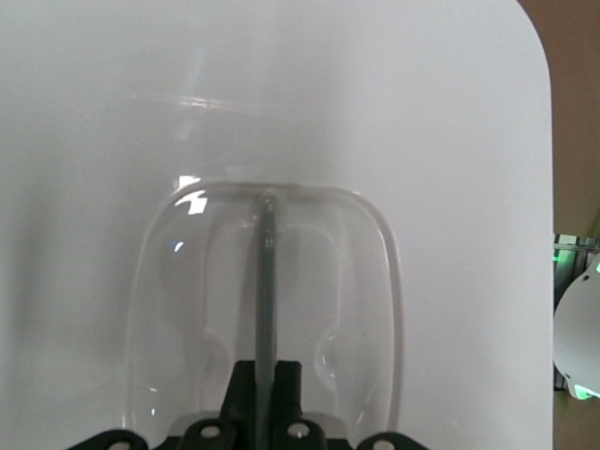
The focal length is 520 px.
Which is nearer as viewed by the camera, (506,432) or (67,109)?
(67,109)

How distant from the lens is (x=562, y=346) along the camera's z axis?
61.6 cm

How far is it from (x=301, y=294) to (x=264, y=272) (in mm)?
35

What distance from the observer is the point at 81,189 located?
0.189 metres

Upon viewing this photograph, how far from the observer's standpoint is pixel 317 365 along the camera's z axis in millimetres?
204

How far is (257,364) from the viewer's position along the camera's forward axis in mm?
156

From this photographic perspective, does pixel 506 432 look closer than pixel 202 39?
No

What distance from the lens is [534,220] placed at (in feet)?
0.691

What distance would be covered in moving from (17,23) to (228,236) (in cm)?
10.3

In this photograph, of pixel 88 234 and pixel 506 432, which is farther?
pixel 506 432

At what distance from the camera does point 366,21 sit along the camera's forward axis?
0.197m

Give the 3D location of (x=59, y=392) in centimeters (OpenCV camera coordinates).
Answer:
(-8.5, 5.9, 18.4)

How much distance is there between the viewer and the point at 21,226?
0.180 m

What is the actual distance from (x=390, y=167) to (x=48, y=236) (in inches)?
5.26

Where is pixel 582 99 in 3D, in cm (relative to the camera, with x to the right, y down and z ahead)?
(33.2, -14.8, 59.7)

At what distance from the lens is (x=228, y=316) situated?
195 millimetres

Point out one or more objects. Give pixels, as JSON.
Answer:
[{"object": "clear recessed handle", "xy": [269, 312]}]

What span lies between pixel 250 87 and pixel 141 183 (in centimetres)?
5.6
